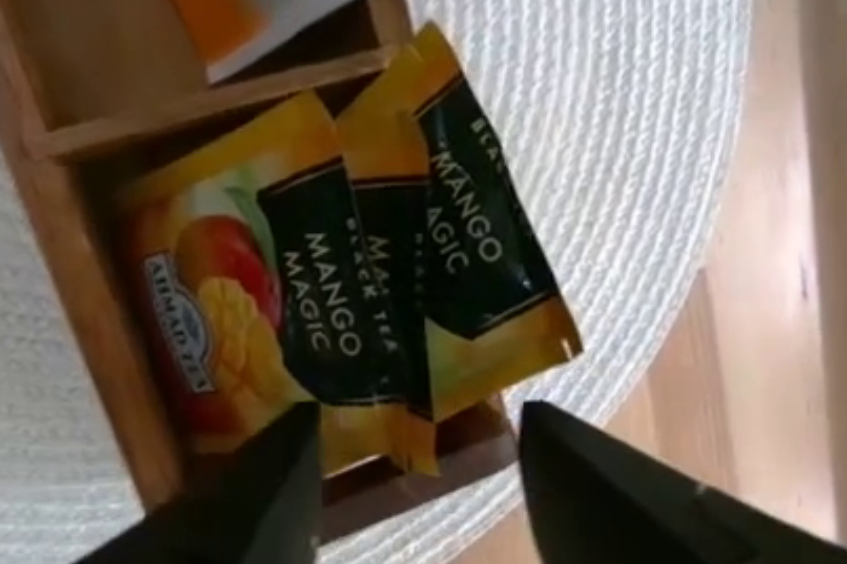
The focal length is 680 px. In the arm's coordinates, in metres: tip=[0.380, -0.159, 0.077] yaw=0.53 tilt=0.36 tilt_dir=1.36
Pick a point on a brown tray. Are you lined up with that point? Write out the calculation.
Brown tray: at (83, 163)
Spot straight below the gripper: (404, 403)
Gap right in the image ≈ -0.058 m
Gap up in the image ≈ 0.044 m
Image right, in the arm's axes = (cos(yaw), sin(yaw)) = (cos(0.53), sin(0.53)) = (0.863, 0.506)
Image up, in the arm's axes = (-sin(yaw), cos(yaw)) = (-0.506, 0.863)
Move = gap right × image right + gap up × image up = -0.058 × (0.863, 0.506) + 0.044 × (-0.506, 0.863) = (-0.072, 0.009) m
Goal = tip + move = (0.380, -0.159) + (-0.072, 0.009) = (0.308, -0.150) m
Length of the move = √((-0.072)² + 0.009²) = 0.073 m
Lined up (within 0.02 m)? 0.073 ≥ 0.02, so no
